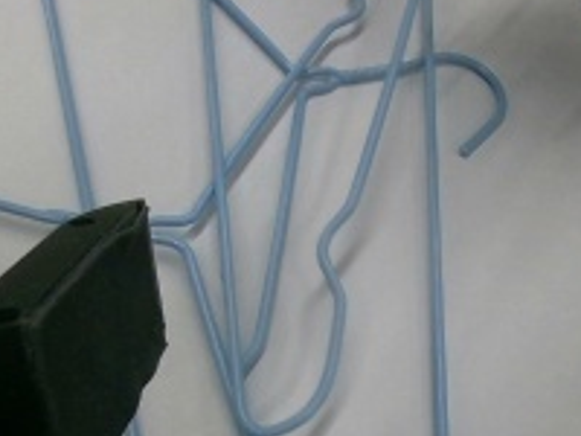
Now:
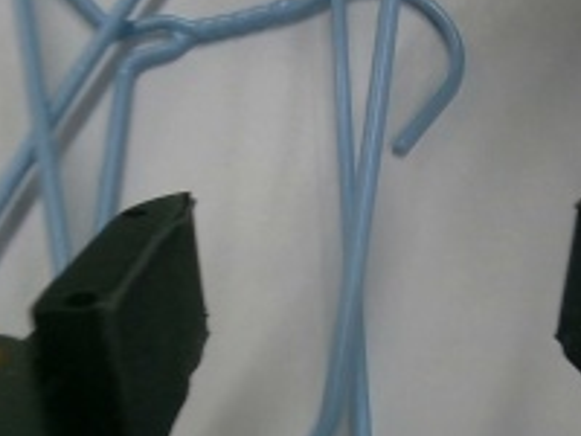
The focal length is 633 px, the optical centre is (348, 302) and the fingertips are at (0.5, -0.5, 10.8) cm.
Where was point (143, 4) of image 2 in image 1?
[313, 59]
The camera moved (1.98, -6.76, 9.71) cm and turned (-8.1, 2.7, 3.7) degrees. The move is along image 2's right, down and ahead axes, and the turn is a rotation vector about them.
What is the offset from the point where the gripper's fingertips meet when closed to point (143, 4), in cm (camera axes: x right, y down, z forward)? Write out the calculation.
In image 1: (313, 59)
Lens distortion: small
Corrected for the turn = (313, 59) rotated by (8.1, -2.7, -3.7) degrees = (260, -48)
Parallax in x = 260 - 143 = 117 px
Pixels from centre = 260 - 348 = -88 px
Depth = (focal length * move right - pixels from centre * move ahead) / parallax = (633 * 1.98 - (-88) * 9.71) / 117 = (1253.34 - (-854.48)) / 117 = 2107.82 / 117 = 18.0 cm
Right of the camera = (x - centre x) * depth / focal length = (143 - 348) * 18.0 / 633 = -5.8 cm
Down from the camera = (y - centre y) * depth / focal length = (4 - 302) * 18.0 / 633 = -8.5 cm
From the fingertips = (right, down, depth) - fingertips = (-5.8, -8.5, 18.0) - (0.5, -0.5, 10.8) = (-6.3, -8.0, 7.2) cm
Would closing now pinch that exact spot? no
